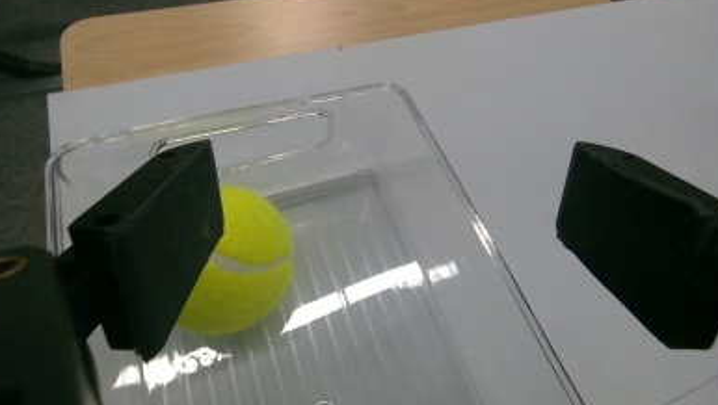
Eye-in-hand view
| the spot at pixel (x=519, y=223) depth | 0.255 meters. |
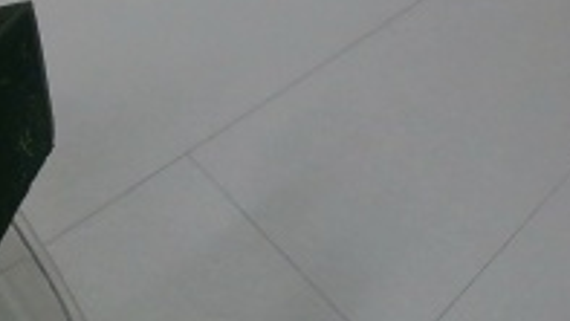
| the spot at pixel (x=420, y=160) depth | 0.221 meters. |
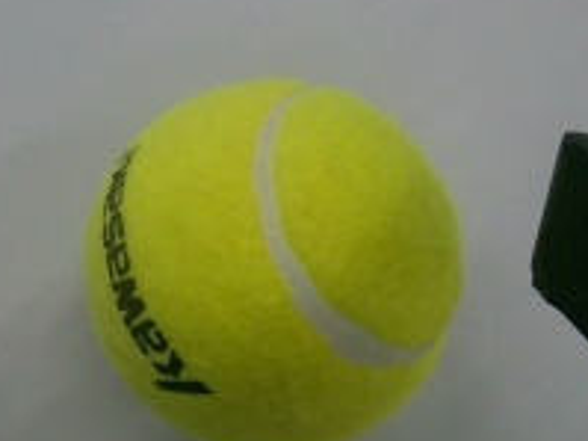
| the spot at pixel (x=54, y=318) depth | 0.139 meters. |
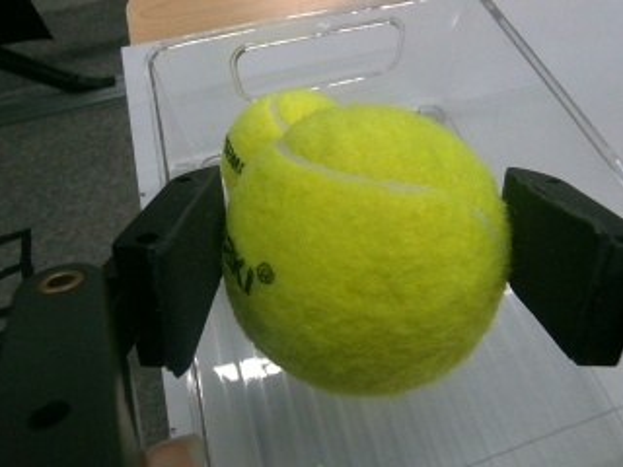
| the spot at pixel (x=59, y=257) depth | 0.972 meters. |
